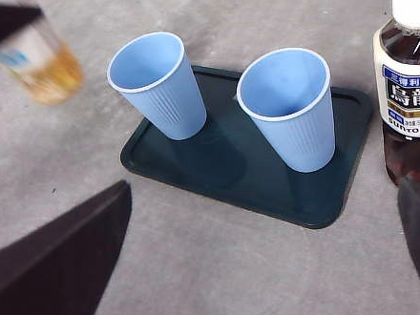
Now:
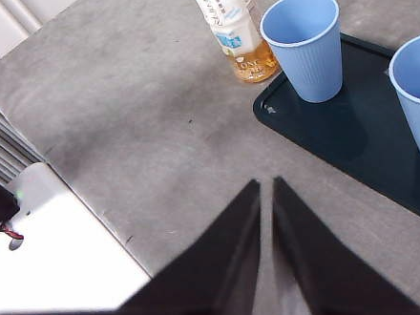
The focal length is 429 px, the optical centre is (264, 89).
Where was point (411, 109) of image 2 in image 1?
[264, 127]
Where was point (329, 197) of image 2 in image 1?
[212, 230]
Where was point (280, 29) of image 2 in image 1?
[128, 75]
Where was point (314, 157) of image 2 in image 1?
[191, 194]
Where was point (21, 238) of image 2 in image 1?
out of view
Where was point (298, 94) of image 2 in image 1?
[165, 135]
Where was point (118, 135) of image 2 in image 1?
out of view
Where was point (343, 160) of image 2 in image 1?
[219, 190]
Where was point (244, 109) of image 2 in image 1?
[112, 163]
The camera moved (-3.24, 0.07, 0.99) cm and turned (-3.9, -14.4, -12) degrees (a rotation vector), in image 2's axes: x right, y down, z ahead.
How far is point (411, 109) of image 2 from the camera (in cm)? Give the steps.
In image 1: (264, 127)
Lens distortion: small
Corrected for the turn = (264, 127) rotated by (3.9, 14.4, 12) degrees = (368, 109)
Disparity in x = 368 − 411 = -43 px
Pixels from centre = 368 − 264 = 104 px
Depth = (focal length × move right − pixels from centre × move ahead) / disparity = (429 × (-3.24) − 104 × 0.99) / (-43) = (-1389.96 − 102.96) / (-43) = -1492.92 / (-43) = 34.7 cm
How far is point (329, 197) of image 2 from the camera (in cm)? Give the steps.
In image 1: (212, 230)
Lens distortion: small
Corrected for the turn = (212, 230) rotated by (3.9, 14.4, 12) degrees = (295, 195)
Disparity in x = 295 − 329 = -34 px
Pixels from centre = 295 − 264 = 31 px
Depth = (focal length × move right − pixels from centre × move ahead) / disparity = (429 × (-3.24) − 31 × 0.99) / (-34) = (-1389.96 − 30.69) / (-34) = -1420.65 / (-34) = 41.8 cm
